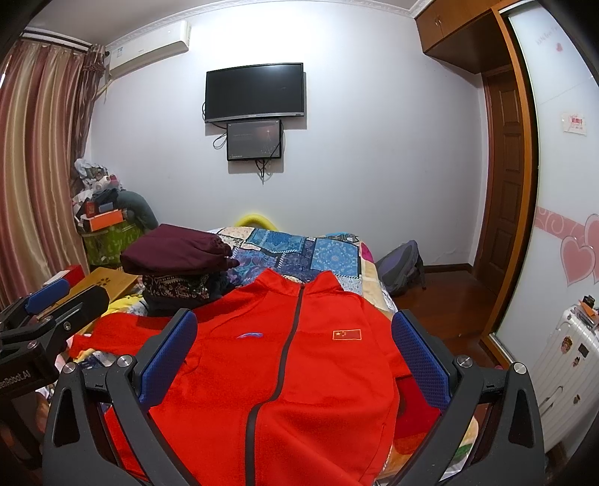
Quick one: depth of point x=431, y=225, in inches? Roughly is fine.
It's roughly 66 inches from the lens.
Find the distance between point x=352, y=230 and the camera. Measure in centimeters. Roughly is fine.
Somewhere near 169 centimeters.
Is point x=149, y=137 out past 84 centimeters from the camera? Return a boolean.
true
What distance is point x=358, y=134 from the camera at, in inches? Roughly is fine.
Roughly 56 inches from the viewpoint.
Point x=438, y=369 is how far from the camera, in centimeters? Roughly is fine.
Approximately 6 centimeters.
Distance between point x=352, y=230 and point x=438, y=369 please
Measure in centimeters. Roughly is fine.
Just about 169 centimeters.
